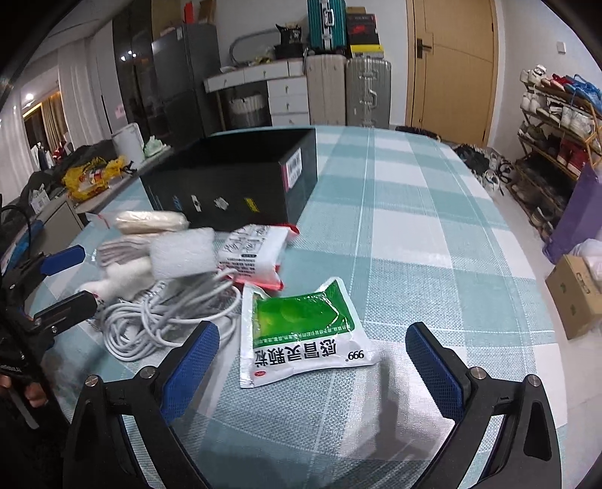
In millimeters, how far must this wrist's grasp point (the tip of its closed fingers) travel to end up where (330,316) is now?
13

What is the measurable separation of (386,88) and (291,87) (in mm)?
762

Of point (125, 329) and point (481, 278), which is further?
point (481, 278)

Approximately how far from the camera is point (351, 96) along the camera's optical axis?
144.7 centimetres

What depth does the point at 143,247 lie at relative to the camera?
5.99 inches

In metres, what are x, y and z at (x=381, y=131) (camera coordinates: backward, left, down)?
(-0.479, -0.168, -0.311)

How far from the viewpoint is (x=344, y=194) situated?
0.265 meters

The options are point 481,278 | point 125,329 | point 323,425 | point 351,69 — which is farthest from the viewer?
point 351,69

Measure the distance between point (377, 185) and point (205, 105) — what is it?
2.331m

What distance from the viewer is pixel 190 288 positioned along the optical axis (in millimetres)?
135

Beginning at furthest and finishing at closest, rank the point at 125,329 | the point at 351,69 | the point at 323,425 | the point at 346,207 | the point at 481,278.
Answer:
the point at 351,69, the point at 346,207, the point at 481,278, the point at 125,329, the point at 323,425

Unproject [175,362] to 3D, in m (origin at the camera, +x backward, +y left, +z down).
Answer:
(-0.071, 0.052, 0.039)

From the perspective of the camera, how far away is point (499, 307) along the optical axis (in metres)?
0.143

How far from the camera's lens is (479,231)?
0.210 metres

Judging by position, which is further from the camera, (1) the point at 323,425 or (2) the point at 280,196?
(2) the point at 280,196

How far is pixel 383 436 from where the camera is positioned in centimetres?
9.5

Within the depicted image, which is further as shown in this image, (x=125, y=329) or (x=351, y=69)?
(x=351, y=69)

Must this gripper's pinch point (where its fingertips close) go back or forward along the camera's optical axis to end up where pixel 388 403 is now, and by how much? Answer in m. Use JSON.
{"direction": "back", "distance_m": 0.020}

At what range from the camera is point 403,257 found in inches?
7.43

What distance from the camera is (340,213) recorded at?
9.35 inches

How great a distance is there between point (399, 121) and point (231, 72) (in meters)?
1.655

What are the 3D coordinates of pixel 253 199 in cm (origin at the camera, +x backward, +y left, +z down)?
(-18.8, 5.0, -5.2)

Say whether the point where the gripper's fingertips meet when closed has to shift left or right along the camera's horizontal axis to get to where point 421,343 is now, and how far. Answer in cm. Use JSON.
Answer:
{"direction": "right", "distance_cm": 4.8}

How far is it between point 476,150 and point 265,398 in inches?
88.97

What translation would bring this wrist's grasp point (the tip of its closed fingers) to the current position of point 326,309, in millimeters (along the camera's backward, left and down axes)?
(-10, -8, -6)

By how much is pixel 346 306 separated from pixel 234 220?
135mm

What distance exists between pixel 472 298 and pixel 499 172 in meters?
1.843
